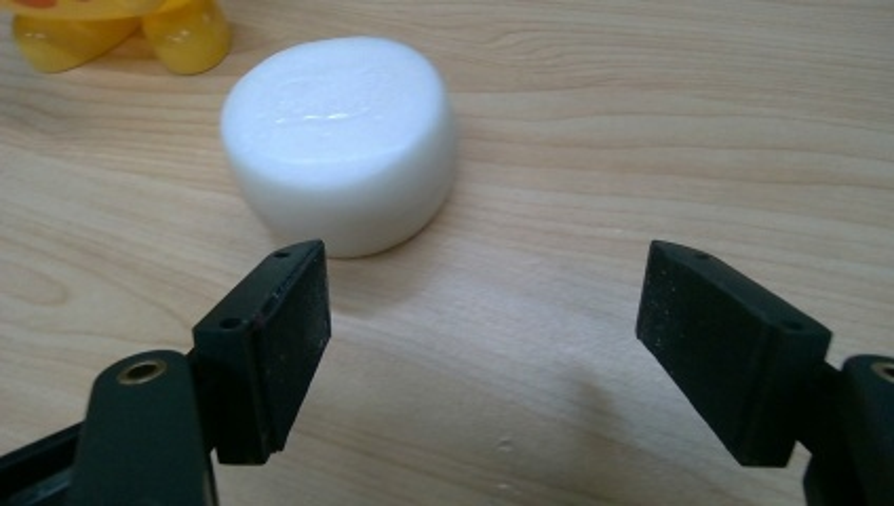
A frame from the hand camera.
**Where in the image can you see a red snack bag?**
I can't answer that: there isn't a red snack bag in the photo.

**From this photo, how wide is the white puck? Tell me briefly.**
Maybe 0.058 m.

